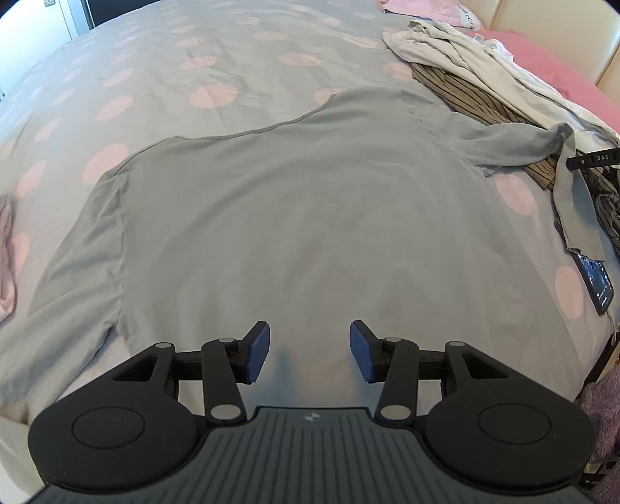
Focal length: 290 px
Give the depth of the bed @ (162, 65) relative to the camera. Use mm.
412
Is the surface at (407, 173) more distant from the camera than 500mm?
no
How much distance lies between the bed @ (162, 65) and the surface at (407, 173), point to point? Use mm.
495
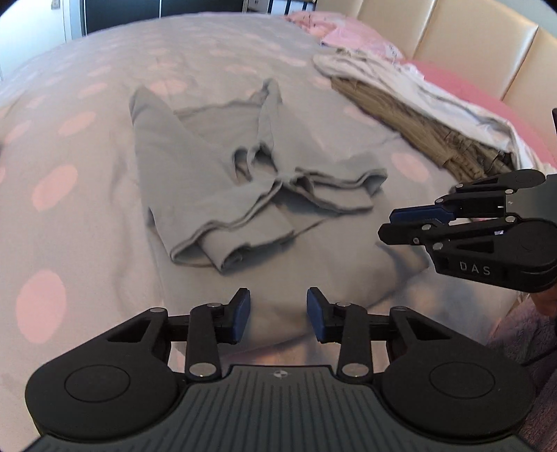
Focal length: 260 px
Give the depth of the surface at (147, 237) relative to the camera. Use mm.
210
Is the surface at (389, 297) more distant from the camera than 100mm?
yes
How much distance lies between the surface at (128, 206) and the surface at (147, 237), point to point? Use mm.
47
